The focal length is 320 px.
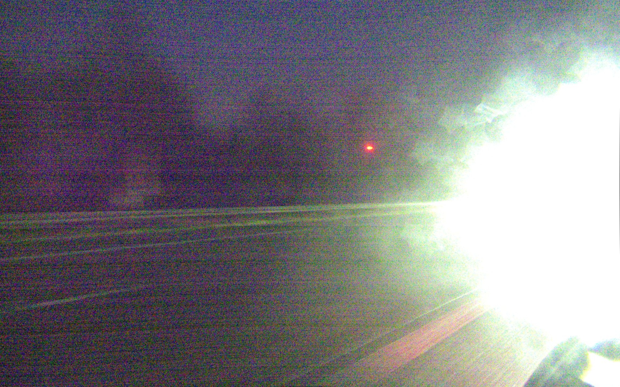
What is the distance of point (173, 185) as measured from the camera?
21134 millimetres

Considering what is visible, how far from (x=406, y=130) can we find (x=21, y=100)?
113ft

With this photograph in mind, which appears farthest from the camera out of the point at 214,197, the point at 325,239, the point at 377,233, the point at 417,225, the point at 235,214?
the point at 214,197

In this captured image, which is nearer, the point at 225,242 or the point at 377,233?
the point at 225,242

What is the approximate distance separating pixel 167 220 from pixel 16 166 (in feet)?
30.2

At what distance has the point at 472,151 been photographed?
156 feet

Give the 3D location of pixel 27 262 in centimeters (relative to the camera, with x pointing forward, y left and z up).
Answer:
(651, 566, -142)

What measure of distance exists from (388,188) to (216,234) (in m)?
23.8

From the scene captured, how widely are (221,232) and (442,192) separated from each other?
114 feet

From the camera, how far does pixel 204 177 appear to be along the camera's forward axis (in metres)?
20.6

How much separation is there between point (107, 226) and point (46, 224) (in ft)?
6.42

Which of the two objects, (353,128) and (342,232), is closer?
(342,232)

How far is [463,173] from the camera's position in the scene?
46.5 metres

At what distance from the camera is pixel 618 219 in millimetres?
17967

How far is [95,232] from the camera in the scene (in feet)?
34.4

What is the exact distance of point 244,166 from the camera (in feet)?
83.5

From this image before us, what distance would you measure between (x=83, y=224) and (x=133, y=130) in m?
5.77

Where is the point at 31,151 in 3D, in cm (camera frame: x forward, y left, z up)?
(1515, 1299, 174)

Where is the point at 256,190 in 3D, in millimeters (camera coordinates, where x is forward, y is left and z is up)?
(21354, 3254, -56)

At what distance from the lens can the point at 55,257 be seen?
22.6ft

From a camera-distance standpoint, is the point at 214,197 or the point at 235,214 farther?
the point at 214,197

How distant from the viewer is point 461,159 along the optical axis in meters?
43.2

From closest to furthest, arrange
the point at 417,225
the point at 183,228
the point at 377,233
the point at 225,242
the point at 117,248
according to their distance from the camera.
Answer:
the point at 117,248 < the point at 225,242 < the point at 377,233 < the point at 183,228 < the point at 417,225
